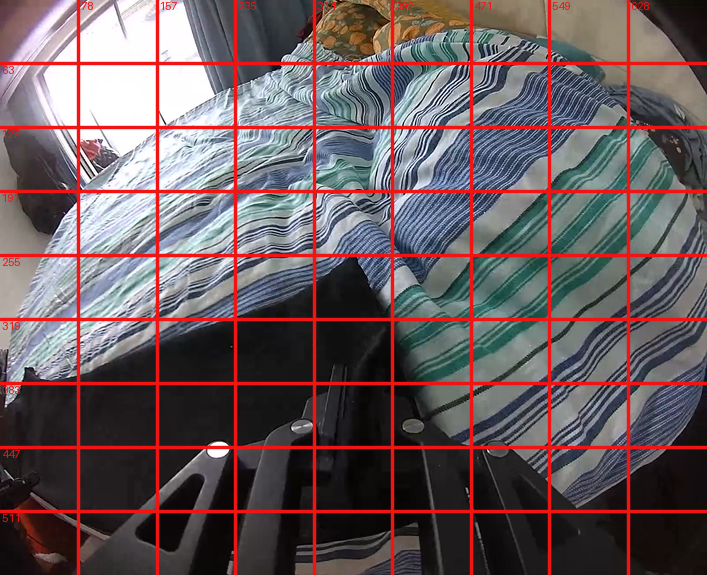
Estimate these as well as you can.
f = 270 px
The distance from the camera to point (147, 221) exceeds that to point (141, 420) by 9.3 inches.
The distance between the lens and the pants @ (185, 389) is 5.7 inches.
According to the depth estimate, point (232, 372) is 5.7 inches from the camera.
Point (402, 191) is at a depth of 8.0 inches.
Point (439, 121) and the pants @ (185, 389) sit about 10.0 inches from each other.
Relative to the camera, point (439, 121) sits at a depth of 6.3 inches.
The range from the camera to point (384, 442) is 2.9 inches.
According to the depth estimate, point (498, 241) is 5.2 inches from the camera.
